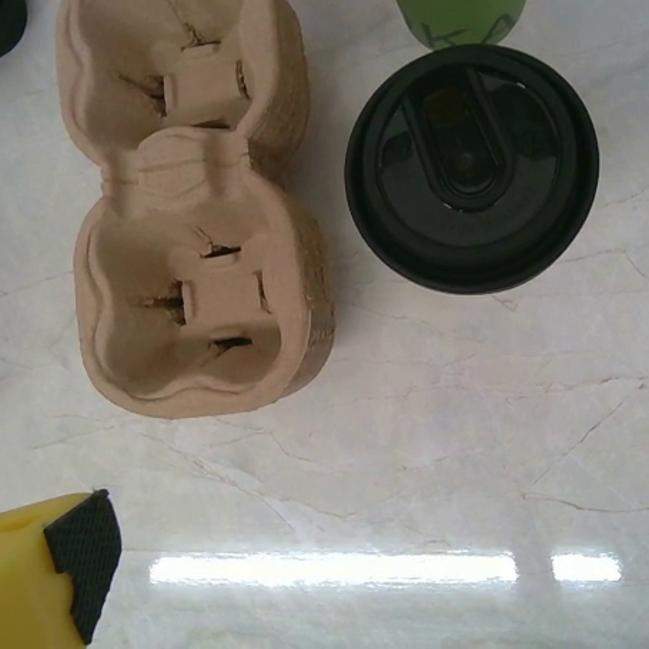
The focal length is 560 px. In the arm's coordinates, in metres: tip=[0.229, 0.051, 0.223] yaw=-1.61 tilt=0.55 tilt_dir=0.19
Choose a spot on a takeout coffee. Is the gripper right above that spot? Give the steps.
Takeout coffee: pixel (472, 164)
Going straight down, the gripper lands at: (444, 402)
Offset right in the picture ≈ 0.016 m
Offset up in the picture ≈ 0.090 m
Picture right, in the arm's axes = (cos(yaw), sin(yaw)) = (cos(-1.61), sin(-1.61)) = (-0.039, -0.999)
Picture up, in the arm's axes = (-sin(yaw), cos(yaw)) = (0.999, -0.039)
Move = offset right · picture right + offset up · picture up = 0.016 · (-0.039, -0.999) + 0.090 · (0.999, -0.039) = (0.089, -0.019) m
New position = tip + move = (0.229, 0.051) + (0.089, -0.019) = (0.318, 0.032) m
Length of the move = √(0.089² + (-0.019)²) = 0.091 m
Lined up (within 0.02 m)? 0.091 ≥ 0.02, so no
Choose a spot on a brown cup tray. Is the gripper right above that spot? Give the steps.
Brown cup tray: pixel (188, 264)
Going straight down, the gripper lands at: (444, 402)
Offset right in the picture ≈ -0.123 m
Offset up in the picture ≈ 0.072 m
Picture right, in the arm's axes = (cos(yaw), sin(yaw)) = (cos(-1.61), sin(-1.61)) = (-0.039, -0.999)
Picture up, in the arm's axes = (-sin(yaw), cos(yaw)) = (0.999, -0.039)
Move = offset right · picture right + offset up · picture up = -0.123 · (-0.039, -0.999) + 0.072 · (0.999, -0.039) = (0.077, 0.120) m
New position = tip + move = (0.229, 0.051) + (0.077, 0.120) = (0.306, 0.171) m
Length of the move = √(0.077² + 0.120²) = 0.143 m
Lined up (within 0.02 m)? 0.143 ≥ 0.02, so no
